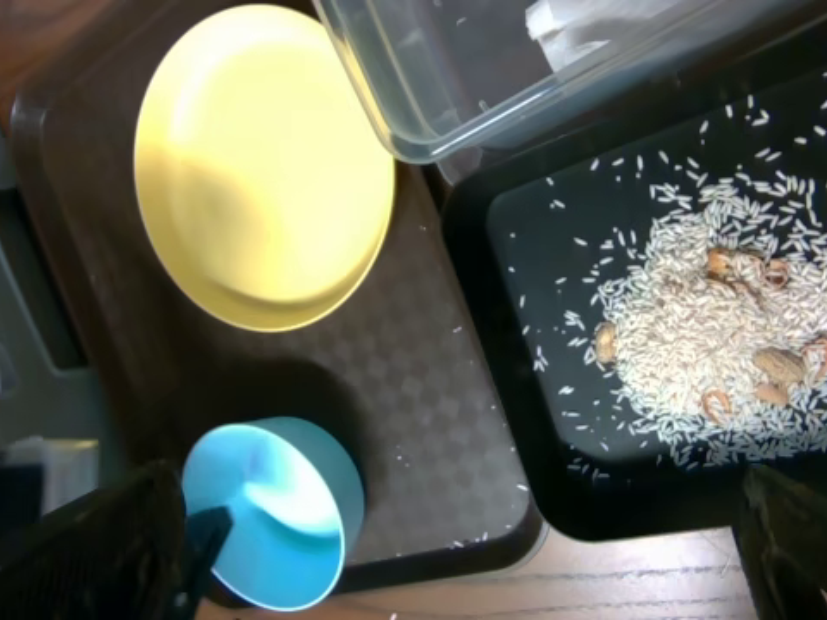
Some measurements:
Q1. In the image, should the light-blue bowl seen at x=271, y=467 move up or down to reach the yellow plate seen at x=262, y=161?
A1. up

Q2. Would you say the claw sits to the right of the light-blue bowl seen at x=271, y=467? Return a boolean.
A2. true

Q3. Is the hand placed to the left of the yellow plate seen at x=262, y=161? Return a boolean.
A3. false

Q4. Hey, if I nudge the gripper 0.1 m forward, are the fingertips going to end up past the light-blue bowl seen at x=271, y=467? Return a boolean.
A4. false

